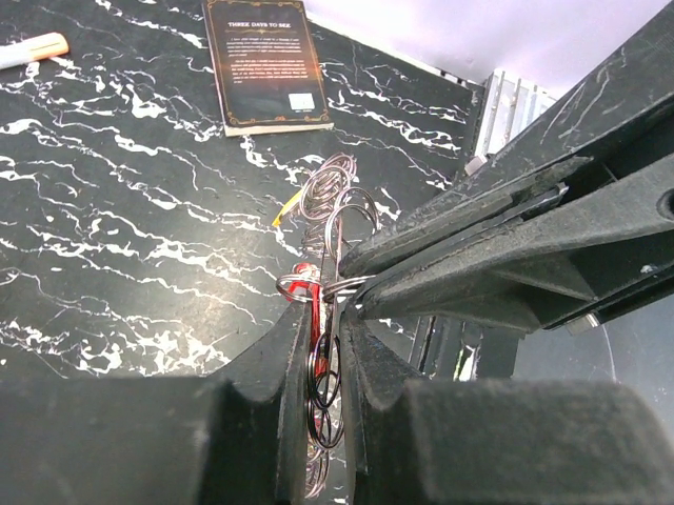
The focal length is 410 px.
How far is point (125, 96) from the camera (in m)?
0.511
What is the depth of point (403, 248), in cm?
10.8
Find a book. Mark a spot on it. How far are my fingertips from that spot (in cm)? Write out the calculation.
Where the fingertips would meet: pixel (324, 307), depth ≈ 14.9 cm
Book: pixel (263, 53), depth ≈ 55.8 cm
Forward = object depth - fingertip depth = 55.8 - 14.9 = 40.9 cm
Right of the fingertips ≈ -8.7 cm
Down from the fingertips ≈ -29.4 cm
Distance = sqrt(forward^2 + right^2 + down^2) = sqrt(40.9^2 + (-8.7)^2 + (-29.4)^2) = 51.1 cm
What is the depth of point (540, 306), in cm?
14.5
